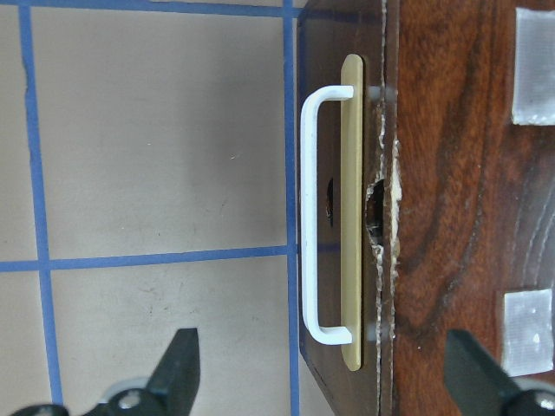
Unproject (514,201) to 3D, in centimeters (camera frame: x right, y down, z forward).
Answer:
(13.5, -0.3, 23.1)

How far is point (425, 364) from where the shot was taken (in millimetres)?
231

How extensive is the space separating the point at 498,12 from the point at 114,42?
31.4 centimetres

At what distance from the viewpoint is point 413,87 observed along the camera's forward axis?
0.699ft

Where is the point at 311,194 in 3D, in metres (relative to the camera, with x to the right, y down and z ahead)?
(0.019, -0.008, 0.253)

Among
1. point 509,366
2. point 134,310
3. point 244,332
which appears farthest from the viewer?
point 244,332

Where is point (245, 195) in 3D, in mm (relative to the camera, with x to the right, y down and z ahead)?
(-36, -12, 405)

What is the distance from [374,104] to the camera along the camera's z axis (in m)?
0.229

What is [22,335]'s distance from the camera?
372 millimetres

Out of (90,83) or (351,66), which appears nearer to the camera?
(351,66)

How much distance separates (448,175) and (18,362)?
1.331 ft

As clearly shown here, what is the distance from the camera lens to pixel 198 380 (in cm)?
14.8

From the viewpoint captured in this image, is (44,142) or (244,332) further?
(244,332)

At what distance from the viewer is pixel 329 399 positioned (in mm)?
333

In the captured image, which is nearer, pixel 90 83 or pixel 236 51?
pixel 90 83

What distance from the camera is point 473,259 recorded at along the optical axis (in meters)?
0.230

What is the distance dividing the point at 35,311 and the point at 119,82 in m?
0.227

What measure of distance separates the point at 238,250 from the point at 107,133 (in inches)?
6.53

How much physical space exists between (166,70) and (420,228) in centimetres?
28.2

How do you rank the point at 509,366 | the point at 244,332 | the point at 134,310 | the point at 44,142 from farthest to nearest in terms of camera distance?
the point at 244,332
the point at 134,310
the point at 44,142
the point at 509,366

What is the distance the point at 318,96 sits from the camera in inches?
9.61

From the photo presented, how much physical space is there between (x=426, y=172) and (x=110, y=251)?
29.9 cm

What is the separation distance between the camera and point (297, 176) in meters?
0.414
